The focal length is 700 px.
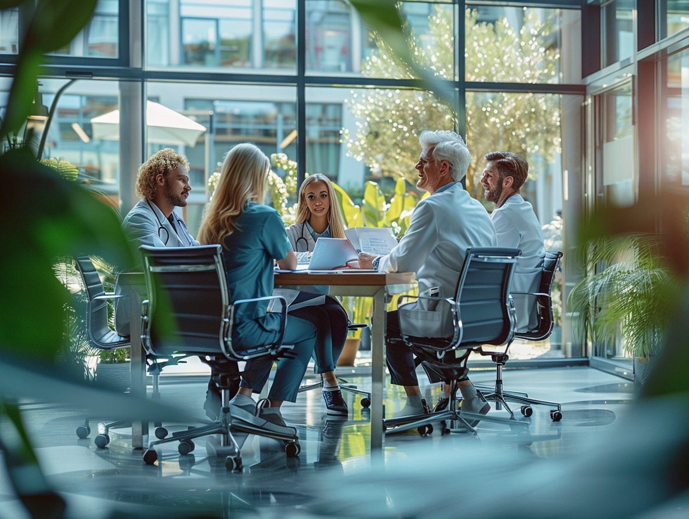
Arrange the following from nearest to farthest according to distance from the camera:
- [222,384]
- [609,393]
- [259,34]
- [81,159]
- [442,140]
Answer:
[81,159] → [609,393] → [222,384] → [442,140] → [259,34]

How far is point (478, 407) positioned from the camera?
3674mm

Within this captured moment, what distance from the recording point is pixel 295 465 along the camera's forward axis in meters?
2.70

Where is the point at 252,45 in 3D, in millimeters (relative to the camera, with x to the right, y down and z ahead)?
(-718, -1669, 5426)

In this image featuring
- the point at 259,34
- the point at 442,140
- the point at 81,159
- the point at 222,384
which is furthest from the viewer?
the point at 259,34

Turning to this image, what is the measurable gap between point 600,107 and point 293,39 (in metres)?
2.45

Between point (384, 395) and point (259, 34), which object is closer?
point (384, 395)

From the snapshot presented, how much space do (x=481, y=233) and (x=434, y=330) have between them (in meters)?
0.56

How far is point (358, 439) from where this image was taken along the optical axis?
330 cm

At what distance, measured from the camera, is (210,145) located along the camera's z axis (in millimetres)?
5363

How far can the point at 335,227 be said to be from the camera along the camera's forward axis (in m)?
4.18

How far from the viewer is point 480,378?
16.4 feet

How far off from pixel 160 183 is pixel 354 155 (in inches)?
93.9

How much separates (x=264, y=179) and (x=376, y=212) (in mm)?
2385

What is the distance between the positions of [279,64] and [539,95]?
2.10 meters

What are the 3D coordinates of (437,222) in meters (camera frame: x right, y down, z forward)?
(0.43, -0.17, 3.23)

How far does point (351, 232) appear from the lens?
340 centimetres

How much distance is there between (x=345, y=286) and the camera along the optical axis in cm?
288

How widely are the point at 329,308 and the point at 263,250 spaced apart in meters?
1.08

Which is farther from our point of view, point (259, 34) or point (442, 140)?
point (259, 34)

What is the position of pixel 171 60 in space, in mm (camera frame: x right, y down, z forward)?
(-1259, -1450, 5059)

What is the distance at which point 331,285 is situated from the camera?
2865 mm
